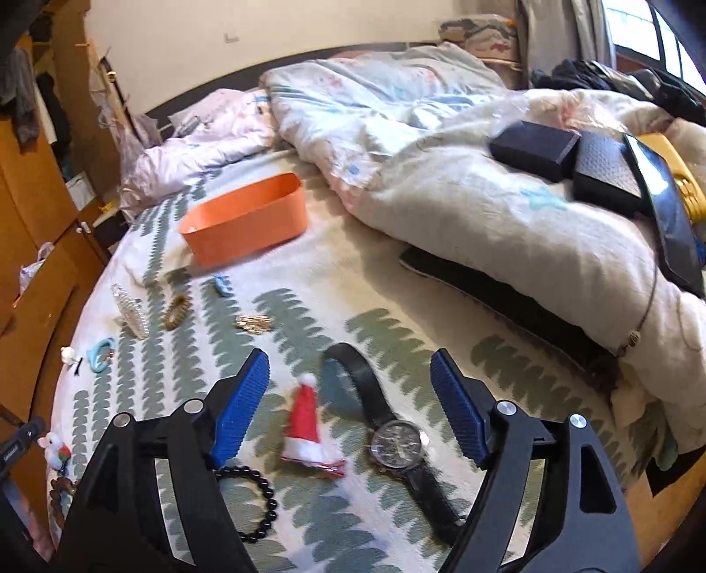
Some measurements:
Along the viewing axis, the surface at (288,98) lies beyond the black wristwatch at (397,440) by 70.3 centimeters.
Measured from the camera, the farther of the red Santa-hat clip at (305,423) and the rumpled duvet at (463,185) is the rumpled duvet.
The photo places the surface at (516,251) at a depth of 18.0 centimeters.
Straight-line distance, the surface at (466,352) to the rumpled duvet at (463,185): 15.4 centimeters.
